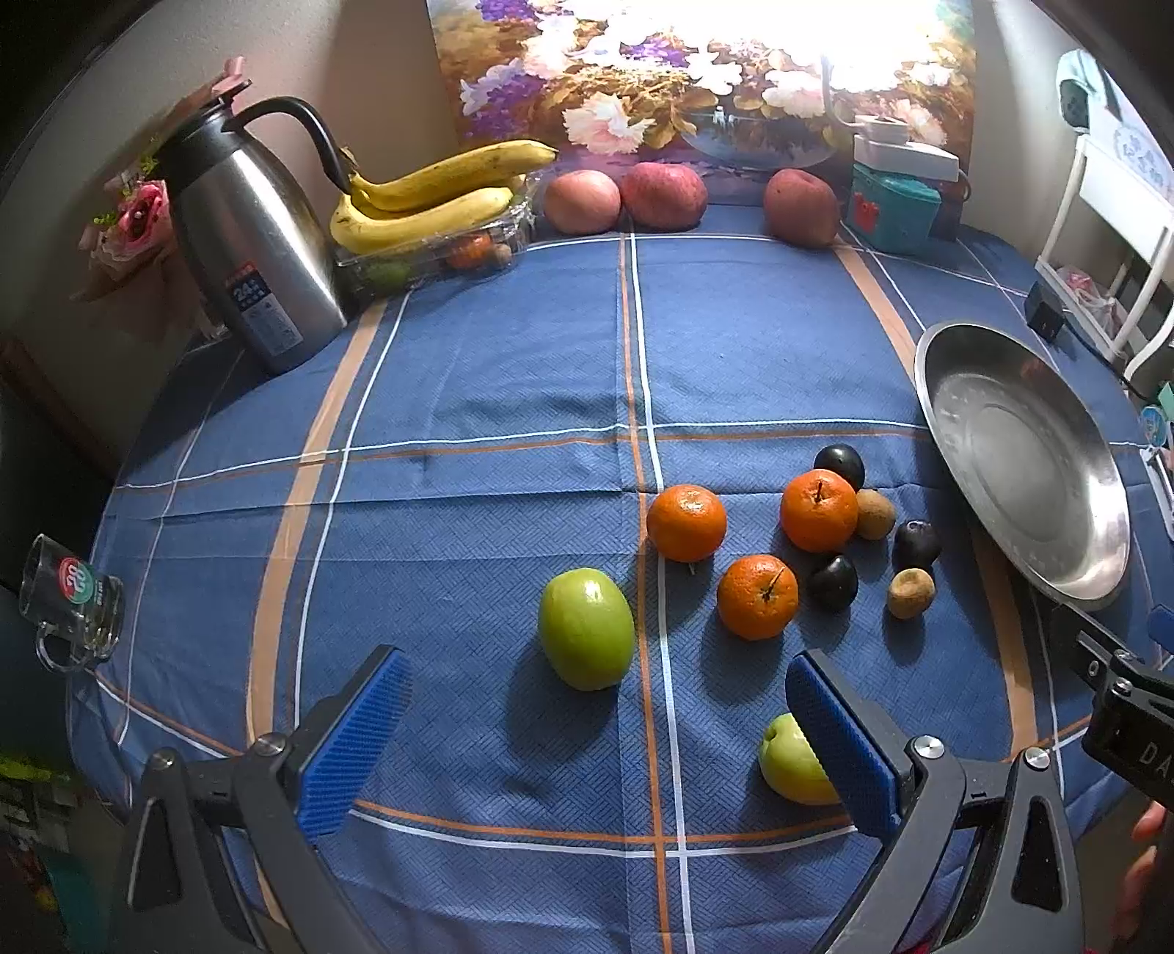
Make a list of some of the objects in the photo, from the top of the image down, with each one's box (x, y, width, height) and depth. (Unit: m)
yellow banana: [351, 140, 206, 71]; 0.298 m
red apple: [620, 162, 88, 69]; 0.323 m
teal plastic box: [848, 163, 93, 92]; 0.289 m
red apple: [763, 169, 77, 79]; 0.297 m
red apple: [543, 170, 78, 65]; 0.330 m
clear plastic fruit container: [336, 173, 206, 134]; 0.332 m
yellow banana: [330, 187, 183, 67]; 0.298 m
green fruit: [364, 260, 48, 34]; 0.340 m
black round fruit: [814, 444, 51, 48]; 0.205 m
black round fruit: [892, 520, 50, 51]; 0.185 m
black round fruit: [809, 555, 49, 58]; 0.181 m
green fruit: [538, 568, 97, 123]; 0.169 m
green fruit: [758, 713, 82, 93]; 0.141 m

